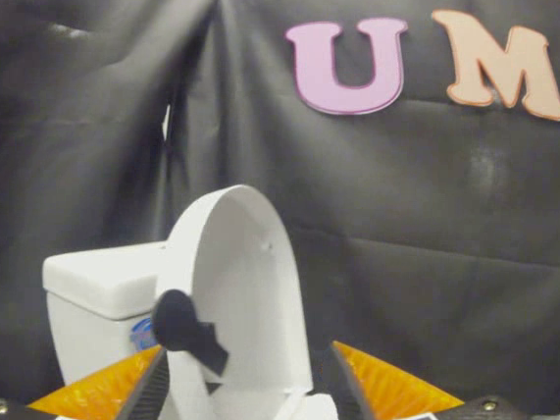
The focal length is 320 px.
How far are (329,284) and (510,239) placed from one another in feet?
1.456

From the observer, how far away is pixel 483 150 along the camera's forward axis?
61.9cm

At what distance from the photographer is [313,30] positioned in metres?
0.784

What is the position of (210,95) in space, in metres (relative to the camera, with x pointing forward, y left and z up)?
(0.781, 0.176, 0.346)

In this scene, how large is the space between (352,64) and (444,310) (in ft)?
2.344

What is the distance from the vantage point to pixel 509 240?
1.902 ft

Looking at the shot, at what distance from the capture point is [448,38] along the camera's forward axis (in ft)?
2.093

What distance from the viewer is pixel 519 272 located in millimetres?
562

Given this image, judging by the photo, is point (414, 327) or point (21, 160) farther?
point (414, 327)

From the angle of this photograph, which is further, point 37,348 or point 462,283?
point 462,283

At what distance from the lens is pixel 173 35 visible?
2.258ft

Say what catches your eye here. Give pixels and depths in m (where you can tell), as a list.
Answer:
- dark knob (183, 327)
- white tank (102, 286): 0.217 m

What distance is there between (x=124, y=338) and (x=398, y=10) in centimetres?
100.9

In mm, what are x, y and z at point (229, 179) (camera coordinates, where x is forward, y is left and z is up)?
(800, 125, 90)

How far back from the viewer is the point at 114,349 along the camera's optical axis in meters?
0.217

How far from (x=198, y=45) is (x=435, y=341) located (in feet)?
3.487

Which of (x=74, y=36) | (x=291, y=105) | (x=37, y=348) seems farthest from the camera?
(x=291, y=105)

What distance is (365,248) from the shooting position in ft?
2.294
